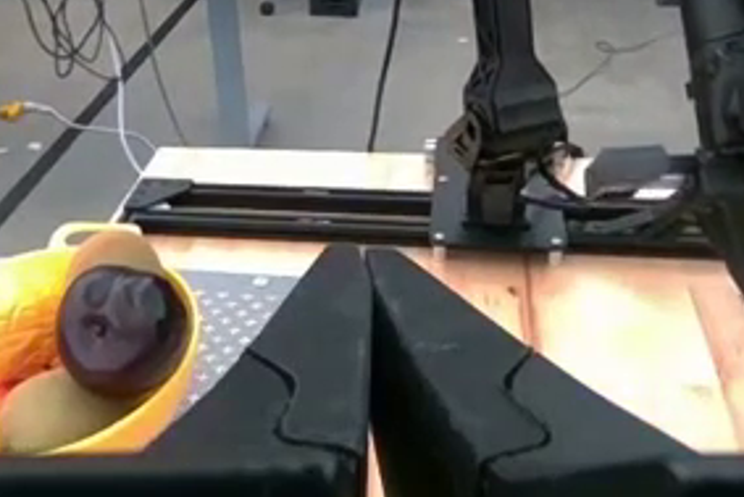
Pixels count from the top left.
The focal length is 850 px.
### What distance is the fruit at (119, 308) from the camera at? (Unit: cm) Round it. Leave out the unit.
36

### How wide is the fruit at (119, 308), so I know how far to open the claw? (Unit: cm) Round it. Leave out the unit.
5

